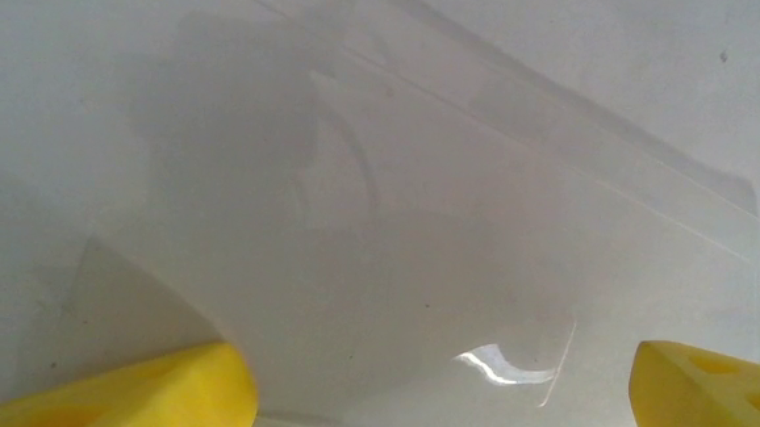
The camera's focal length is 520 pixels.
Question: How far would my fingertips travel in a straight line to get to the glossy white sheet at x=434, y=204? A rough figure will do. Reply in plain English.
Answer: Distance is 3 centimeters.

